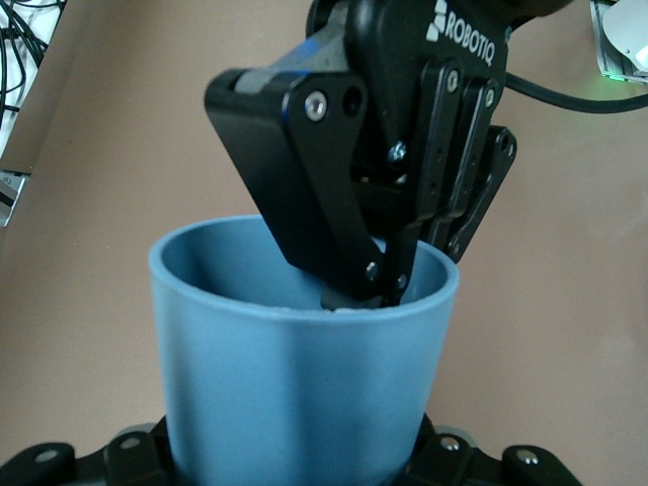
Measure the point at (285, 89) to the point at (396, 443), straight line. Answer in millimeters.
Close to 89 mm.

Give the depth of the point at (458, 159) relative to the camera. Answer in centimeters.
Roughly 12.6 cm from the viewpoint.

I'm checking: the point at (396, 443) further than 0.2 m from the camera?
No.

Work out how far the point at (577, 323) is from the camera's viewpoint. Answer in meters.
The depth is 0.560 m.

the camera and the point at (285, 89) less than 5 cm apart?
No.

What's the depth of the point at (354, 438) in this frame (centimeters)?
About 9.1 cm from the camera.

